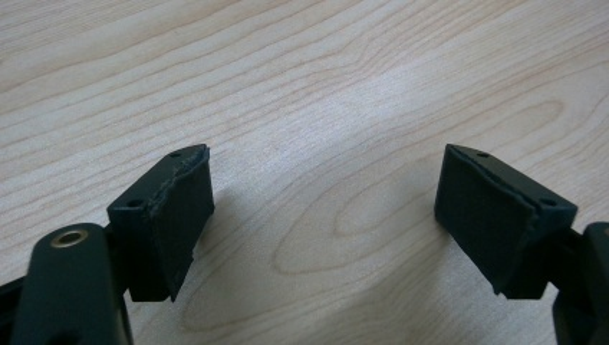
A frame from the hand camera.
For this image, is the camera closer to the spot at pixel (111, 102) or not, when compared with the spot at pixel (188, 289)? no
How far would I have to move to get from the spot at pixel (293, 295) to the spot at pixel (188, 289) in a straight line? About 32 mm.
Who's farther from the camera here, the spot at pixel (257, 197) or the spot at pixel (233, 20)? My answer is the spot at pixel (233, 20).
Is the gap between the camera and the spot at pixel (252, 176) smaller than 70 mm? no
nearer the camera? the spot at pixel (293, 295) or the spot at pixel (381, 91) The spot at pixel (293, 295) is the nearer one.
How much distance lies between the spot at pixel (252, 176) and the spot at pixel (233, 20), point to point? Looks like 79 mm.
